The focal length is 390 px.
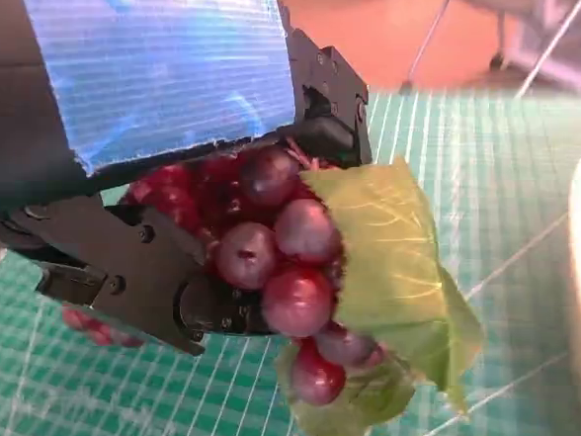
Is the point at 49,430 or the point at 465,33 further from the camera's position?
the point at 465,33

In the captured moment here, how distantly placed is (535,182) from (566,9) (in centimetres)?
138.8

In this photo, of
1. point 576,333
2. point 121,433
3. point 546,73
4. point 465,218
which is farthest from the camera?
point 546,73

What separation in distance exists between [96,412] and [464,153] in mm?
255

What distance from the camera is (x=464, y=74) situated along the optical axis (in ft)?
5.543

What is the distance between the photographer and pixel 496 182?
0.767ft

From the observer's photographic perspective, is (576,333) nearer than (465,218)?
Yes

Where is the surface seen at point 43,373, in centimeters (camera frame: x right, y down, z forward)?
(-11.9, 7.5, 18.9)

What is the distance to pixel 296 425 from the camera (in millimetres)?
154

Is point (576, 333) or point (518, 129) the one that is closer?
point (576, 333)

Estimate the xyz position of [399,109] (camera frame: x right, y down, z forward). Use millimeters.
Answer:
(87, -87, 307)

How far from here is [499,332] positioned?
0.551 feet

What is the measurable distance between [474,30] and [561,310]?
2255 millimetres

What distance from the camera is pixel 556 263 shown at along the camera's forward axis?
188 mm

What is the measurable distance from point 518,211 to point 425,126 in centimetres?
10.0

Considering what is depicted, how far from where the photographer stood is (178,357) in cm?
18.5

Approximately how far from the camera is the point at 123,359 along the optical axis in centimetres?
18.8

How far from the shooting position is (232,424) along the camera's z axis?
0.159 metres

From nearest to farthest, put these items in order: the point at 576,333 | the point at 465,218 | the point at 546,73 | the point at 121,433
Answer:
the point at 576,333 → the point at 121,433 → the point at 465,218 → the point at 546,73

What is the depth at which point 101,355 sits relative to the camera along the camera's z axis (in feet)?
0.628

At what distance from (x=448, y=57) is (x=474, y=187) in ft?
6.134

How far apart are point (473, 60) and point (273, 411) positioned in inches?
78.63

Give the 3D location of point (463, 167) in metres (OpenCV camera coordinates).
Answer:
(0.112, -0.033, 0.248)
